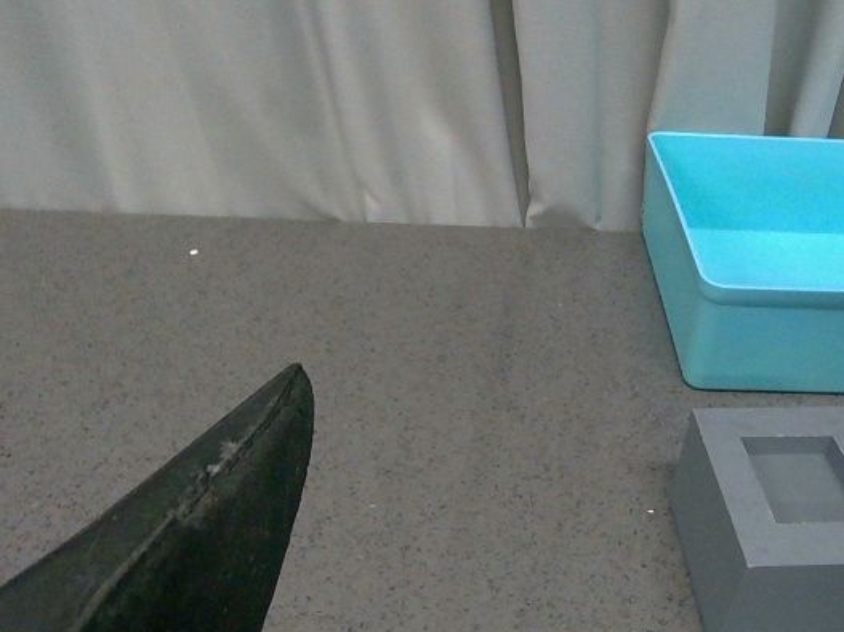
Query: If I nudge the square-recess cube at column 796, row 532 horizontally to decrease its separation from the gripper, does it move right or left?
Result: Left.
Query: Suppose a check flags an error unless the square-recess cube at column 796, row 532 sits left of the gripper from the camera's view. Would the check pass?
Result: No.
